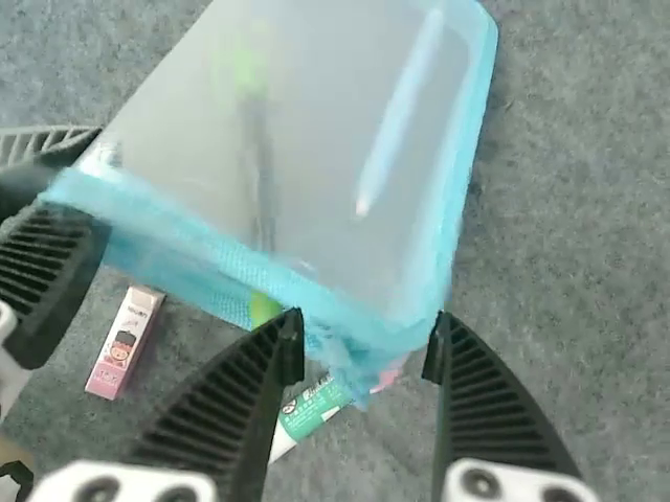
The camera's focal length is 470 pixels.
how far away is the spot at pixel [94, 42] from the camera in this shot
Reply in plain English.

Relative to the camera, the spot at pixel [94, 42] sits at a depth of 234 mm.

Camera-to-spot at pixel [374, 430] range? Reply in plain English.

In camera coordinates, the spot at pixel [374, 430] has a depth of 265 mm.

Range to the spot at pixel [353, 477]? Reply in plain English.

Looking through the camera, the spot at pixel [353, 477] is about 265 mm away.

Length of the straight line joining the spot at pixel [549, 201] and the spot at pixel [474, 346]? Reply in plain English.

The segment joining the spot at pixel [549, 201] and the spot at pixel [474, 346] has a length of 174 mm.

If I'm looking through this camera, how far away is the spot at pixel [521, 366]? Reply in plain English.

The depth of the spot at pixel [521, 366] is 269 mm.

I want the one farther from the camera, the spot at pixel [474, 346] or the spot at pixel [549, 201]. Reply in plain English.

Out of the spot at pixel [474, 346] and the spot at pixel [549, 201], the one further from the camera is the spot at pixel [549, 201].

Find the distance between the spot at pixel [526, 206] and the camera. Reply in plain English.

Seen from the camera, the spot at pixel [526, 206] lies at a depth of 262 mm.

